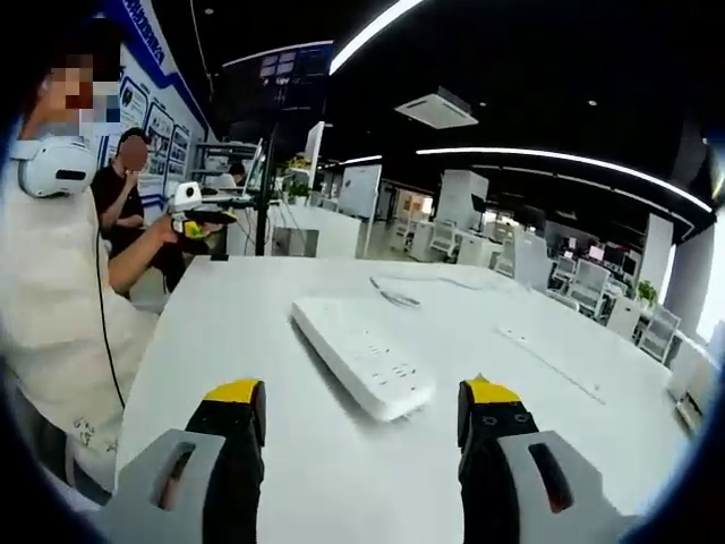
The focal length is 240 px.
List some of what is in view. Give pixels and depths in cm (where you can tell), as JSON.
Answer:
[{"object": "power strip", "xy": [363, 355], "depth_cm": 22.8}, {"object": "pale table", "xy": [589, 453]}]

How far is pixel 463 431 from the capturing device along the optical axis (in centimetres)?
7.6

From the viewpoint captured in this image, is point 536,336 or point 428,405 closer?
point 428,405

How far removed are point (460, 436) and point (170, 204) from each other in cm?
61.4

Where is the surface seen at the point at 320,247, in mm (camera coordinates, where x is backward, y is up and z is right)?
(-2130, 254, -376)

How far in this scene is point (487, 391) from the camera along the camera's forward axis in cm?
8.6

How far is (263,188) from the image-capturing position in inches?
37.83

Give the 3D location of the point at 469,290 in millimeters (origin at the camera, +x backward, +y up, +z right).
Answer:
(-658, -44, 320)

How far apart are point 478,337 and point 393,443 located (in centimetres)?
28.4

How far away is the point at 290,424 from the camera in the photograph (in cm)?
16.8

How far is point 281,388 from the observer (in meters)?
0.207

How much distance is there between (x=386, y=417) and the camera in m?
0.173

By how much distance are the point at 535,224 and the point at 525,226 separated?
0.212m

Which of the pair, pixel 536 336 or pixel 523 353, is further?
pixel 536 336

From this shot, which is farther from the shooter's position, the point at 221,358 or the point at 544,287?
the point at 544,287

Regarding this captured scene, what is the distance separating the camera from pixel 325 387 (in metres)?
0.223

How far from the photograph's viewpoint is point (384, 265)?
73.3 centimetres

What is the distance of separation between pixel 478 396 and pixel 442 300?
18.44 inches
